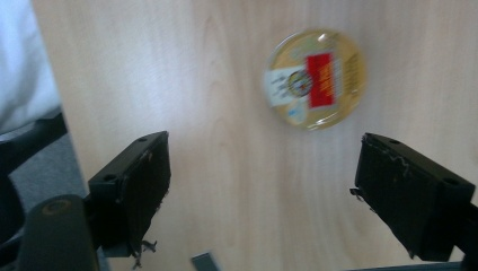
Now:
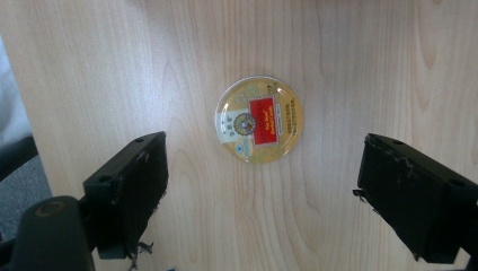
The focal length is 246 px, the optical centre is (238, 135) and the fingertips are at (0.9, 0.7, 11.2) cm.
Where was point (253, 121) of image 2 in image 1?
[310, 79]
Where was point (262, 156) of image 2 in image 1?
[316, 121]
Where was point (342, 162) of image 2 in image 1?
[400, 131]
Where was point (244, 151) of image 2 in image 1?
[296, 116]
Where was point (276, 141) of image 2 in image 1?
[334, 104]
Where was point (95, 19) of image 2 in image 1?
out of view
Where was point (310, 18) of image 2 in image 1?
out of view
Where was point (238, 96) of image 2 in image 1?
[292, 51]
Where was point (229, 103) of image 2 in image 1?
[282, 59]
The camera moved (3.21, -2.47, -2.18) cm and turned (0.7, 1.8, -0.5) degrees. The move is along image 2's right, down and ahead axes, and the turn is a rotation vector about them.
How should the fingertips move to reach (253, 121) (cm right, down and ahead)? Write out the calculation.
Match in image 1: (310, 79)
Lens distortion: small
Corrected for the turn = (310, 79) rotated by (-0.7, -1.8, 0.5) degrees = (302, 83)
Disparity in x = 302 − 253 = 49 px
Pixels from centre = 302 − 238 = 64 px
Depth = (focal length × move right − pixels from centre × move ahead) ÷ disparity = (246 × 3.21 − 64 × (-2.18)) ÷ 49 = (789.66 − (-139.52)) ÷ 49 = 929.18 ÷ 49 = 19.0 cm
Right of the camera = (x − centre x) × depth ÷ focal length = (253 − 238) × 19.0 ÷ 246 = 1.2 cm
Down from the camera = (y − centre y) × depth ÷ focal length = (121 − 135) × 19.0 ÷ 246 = -1.1 cm
Offset = (right, down, depth) − fingertips = (1.2, -1.1, 19.0) − (0.9, 0.7, 11.2) = (0.3, -1.8, 7.8) cm
Would closing now pinch that exact spot? no
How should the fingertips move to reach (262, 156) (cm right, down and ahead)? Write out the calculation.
Match in image 1: (316, 121)
Lens distortion: small
Corrected for the turn = (316, 121) rotated by (-0.7, -1.8, 0.5) degrees = (308, 125)
Disparity in x = 308 − 262 = 46 px
Pixels from centre = 308 − 238 = 70 px
Depth = (focal length × move right − pixels from centre × move ahead) ÷ disparity = (246 × 3.21 − 70 × (-2.18)) ÷ 46 = (789.66 − (-152.6)) ÷ 46 = 942.26 ÷ 46 = 20.5 cm
Right of the camera = (x − centre x) × depth ÷ focal length = (262 − 238) × 20.5 ÷ 246 = 2.0 cm
Down from the camera = (y − centre y) × depth ÷ focal length = (156 − 135) × 20.5 ÷ 246 = 1.8 cm
Offset = (right, down, depth) − fingertips = (2.0, 1.8, 20.5) − (0.9, 0.7, 11.2) = (1.1, 1.1, 9.3) cm
Would closing now pinch that exact spot? no
